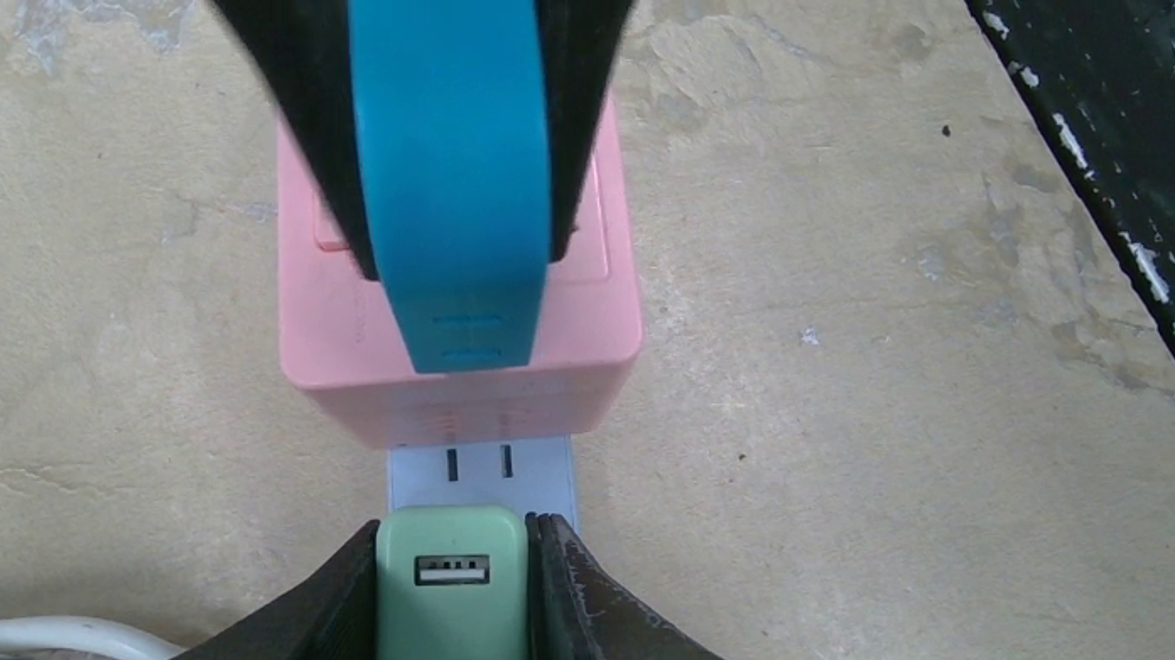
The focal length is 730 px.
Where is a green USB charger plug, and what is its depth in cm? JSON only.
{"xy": [451, 659], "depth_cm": 11.7}
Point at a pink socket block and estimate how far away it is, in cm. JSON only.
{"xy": [400, 409], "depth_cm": 13.2}
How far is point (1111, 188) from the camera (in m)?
0.214
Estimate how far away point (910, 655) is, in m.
0.186
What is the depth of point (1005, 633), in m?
0.187
